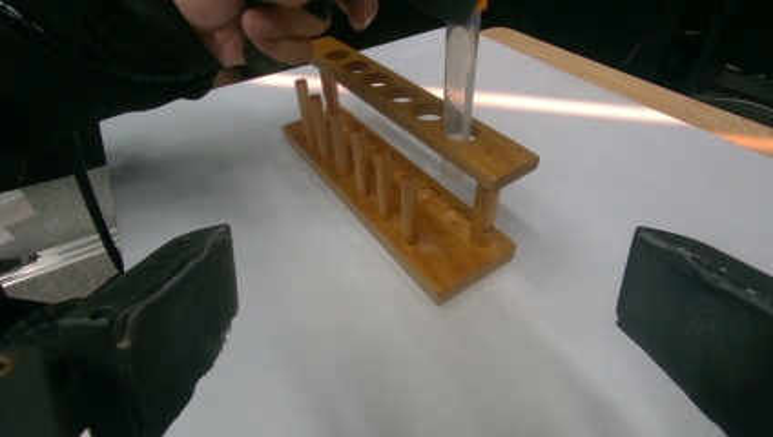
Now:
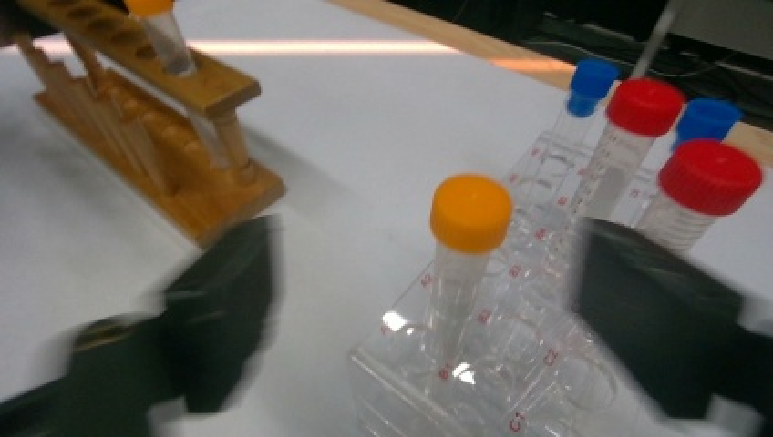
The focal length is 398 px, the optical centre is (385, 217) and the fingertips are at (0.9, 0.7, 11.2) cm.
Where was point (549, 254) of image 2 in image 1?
out of view
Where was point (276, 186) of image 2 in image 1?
[509, 252]
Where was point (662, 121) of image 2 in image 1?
out of view
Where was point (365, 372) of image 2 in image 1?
out of view
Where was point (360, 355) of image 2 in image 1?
out of view
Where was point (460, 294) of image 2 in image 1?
out of view
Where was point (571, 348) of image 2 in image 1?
out of view
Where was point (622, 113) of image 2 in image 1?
out of view
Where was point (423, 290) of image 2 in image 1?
out of view
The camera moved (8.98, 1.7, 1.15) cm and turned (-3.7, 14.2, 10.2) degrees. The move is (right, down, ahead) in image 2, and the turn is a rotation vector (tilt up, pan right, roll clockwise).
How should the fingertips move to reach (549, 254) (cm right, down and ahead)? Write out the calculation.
In image 1: out of view, so can't triangulate
Depth ≈ 15.8 cm
Right of the camera = (x - centre x) * depth / focal length = (549 - 385) * 15.8 / 398 = 6.5 cm
Down from the camera = (y - centre y) * depth / focal length = (254 - 217) * 15.8 / 398 = 1.5 cm
Offset = (right, down, depth) - fingertips = (6.5, 1.5, 15.8) - (0.9, 0.7, 11.2) = (5.6, 0.8, 4.6) cm
Is that point where the fingertips would close? no
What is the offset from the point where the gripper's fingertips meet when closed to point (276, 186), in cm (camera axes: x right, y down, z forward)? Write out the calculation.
In image 1: (509, 252)
Lens distortion: small
Without the rotation = (509, 252) rotated by (3.7, -14.2, -10.2) degrees = (409, 212)
Disparity in x = 409 - 276 = 133 px
Pixels from centre = 409 - 385 = 24 px
Depth = (focal length * move right - pixels from centre * move ahead) / disparity = (398 * 8.98 - 24 * 1.15) / 133 = (3574.04 - 27.6) / 133 = 3546.44 / 133 = 26.7 cm
Right of the camera = (x - centre x) * depth / focal length = (276 - 385) * 26.7 / 398 = -7.3 cm
Down from the camera = (y - centre y) * depth / focal length = (186 - 217) * 26.7 / 398 = -2.1 cm
Offset = (right, down, depth) - fingertips = (-7.3, -2.1, 26.7) - (0.9, 0.7, 11.2) = (-8.2, -2.8, 15.5) cm
Is that point where the fingertips would close? no
